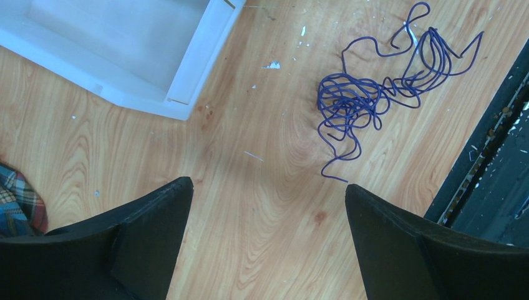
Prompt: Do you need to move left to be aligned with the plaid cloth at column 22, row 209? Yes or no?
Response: Yes.

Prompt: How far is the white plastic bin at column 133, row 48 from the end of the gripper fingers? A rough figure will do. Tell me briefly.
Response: Close to 20 centimetres.

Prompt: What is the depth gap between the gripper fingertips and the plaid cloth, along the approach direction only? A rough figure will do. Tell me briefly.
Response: 5 centimetres ahead.

